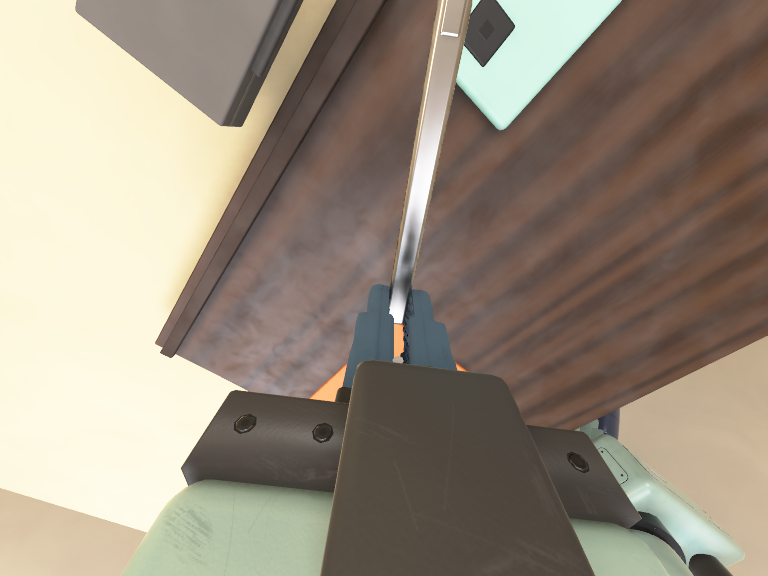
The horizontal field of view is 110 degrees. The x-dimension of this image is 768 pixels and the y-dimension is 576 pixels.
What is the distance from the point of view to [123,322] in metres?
0.390

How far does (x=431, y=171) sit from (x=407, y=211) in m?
0.020

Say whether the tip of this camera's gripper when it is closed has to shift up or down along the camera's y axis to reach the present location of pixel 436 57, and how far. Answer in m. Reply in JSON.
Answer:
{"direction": "up", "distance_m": 0.095}

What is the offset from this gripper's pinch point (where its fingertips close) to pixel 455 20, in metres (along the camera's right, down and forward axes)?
(0.017, -0.103, -0.065)

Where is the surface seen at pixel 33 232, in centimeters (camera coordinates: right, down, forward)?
(-42.1, -6.7, 32.6)

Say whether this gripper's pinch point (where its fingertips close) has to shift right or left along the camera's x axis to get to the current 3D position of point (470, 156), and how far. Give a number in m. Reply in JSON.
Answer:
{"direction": "right", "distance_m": 0.064}

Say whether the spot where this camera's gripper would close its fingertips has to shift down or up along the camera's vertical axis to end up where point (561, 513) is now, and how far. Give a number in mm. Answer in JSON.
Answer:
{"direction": "down", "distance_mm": 18}

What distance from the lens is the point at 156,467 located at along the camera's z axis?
58.4 centimetres

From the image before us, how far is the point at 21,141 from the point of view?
0.277 metres

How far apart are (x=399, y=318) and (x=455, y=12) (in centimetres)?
12.9

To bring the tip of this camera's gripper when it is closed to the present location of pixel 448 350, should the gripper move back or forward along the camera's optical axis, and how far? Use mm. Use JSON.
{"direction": "back", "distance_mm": 49}

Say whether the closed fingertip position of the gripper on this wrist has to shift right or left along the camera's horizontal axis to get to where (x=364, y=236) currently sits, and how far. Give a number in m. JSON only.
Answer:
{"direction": "left", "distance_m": 0.026}

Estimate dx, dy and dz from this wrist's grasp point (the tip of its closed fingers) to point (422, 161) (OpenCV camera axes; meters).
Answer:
(0.009, -0.065, -0.043)

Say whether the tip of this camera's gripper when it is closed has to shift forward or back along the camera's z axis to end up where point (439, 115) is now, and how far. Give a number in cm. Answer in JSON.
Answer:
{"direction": "back", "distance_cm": 5.1}

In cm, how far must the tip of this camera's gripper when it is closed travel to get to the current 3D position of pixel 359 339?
5.4

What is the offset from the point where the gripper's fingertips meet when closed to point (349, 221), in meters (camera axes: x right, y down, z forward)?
(-0.040, -0.074, 0.098)

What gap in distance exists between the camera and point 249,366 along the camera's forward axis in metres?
0.354

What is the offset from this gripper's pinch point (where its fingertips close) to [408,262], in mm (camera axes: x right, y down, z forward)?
(5, -24, -20)

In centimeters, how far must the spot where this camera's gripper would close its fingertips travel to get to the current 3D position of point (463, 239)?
13.6
